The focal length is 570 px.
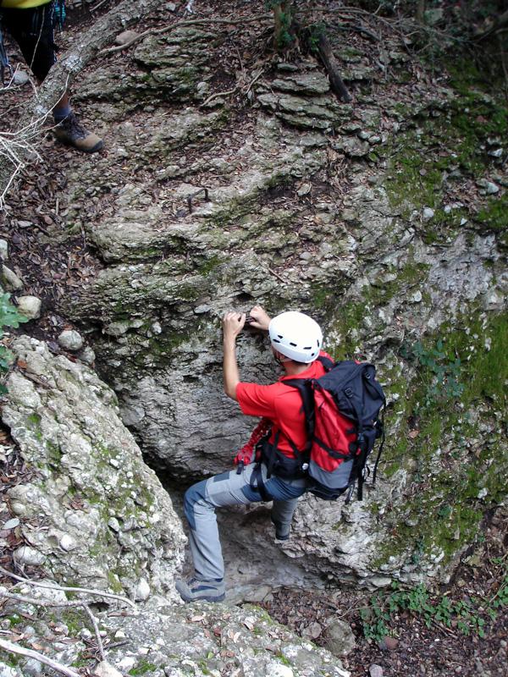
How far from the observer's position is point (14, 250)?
15.3 ft

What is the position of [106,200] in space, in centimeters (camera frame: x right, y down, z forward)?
(-129, -121, 500)

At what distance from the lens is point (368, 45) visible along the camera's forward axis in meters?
6.25

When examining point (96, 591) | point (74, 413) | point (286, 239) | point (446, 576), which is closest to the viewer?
point (96, 591)

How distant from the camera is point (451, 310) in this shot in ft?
20.8

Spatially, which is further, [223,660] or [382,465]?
[382,465]

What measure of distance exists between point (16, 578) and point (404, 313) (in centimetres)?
429

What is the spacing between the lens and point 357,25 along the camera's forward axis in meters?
6.29

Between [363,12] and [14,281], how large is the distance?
4.76 m

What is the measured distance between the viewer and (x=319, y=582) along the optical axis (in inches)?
244

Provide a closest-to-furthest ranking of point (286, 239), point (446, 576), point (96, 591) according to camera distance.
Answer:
point (96, 591) → point (286, 239) → point (446, 576)

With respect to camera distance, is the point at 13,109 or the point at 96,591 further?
the point at 13,109

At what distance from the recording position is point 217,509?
5.86m

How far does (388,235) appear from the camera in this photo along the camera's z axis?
18.7 ft

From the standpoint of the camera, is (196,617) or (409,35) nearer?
(196,617)

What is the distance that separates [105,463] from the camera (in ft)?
13.4

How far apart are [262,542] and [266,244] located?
310 centimetres

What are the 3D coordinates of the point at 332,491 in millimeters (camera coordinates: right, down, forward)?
(582, 1135, 4266)

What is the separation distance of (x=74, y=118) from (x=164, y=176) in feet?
3.07

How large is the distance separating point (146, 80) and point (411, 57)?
294 centimetres

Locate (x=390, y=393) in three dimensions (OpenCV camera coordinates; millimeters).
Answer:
(1378, 550, 5789)

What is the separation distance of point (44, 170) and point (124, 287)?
136cm

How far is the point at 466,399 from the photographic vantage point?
21.1 ft
